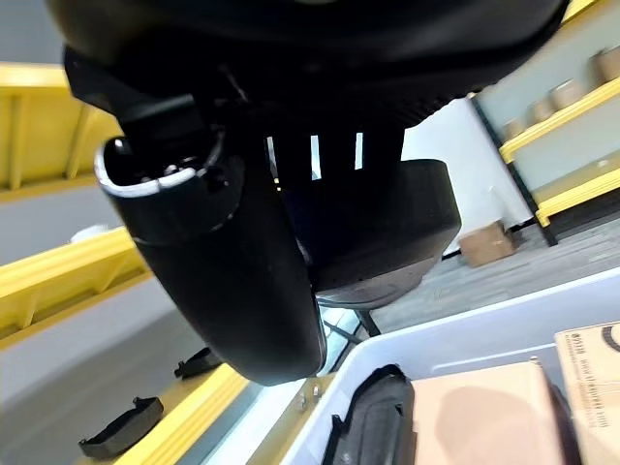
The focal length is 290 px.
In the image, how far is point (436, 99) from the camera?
6.1cm

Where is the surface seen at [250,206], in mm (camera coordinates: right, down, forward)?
(-13, -7, 63)

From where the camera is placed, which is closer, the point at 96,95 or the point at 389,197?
the point at 96,95

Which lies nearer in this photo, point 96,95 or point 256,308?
point 96,95

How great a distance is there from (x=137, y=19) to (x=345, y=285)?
81 mm

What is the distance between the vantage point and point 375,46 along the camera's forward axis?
49 millimetres

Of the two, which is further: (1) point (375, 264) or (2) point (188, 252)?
(1) point (375, 264)

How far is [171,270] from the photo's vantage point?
0.215ft

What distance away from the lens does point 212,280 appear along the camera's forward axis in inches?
2.64

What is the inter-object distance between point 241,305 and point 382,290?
5.4 centimetres

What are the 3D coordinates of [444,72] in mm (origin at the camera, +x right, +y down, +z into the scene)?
(25, -31, 55)

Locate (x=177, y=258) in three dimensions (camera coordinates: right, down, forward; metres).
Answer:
(-0.029, 0.004, 0.063)

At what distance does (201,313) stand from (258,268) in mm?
20

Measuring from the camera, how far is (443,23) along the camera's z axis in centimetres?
4.7

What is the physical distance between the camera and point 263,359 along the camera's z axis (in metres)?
0.09

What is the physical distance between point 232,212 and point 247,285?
0.74 inches

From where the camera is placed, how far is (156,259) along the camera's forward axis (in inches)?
2.54

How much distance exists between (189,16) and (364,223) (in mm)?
70

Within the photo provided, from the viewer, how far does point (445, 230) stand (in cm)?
10.2

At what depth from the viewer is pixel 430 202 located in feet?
0.32
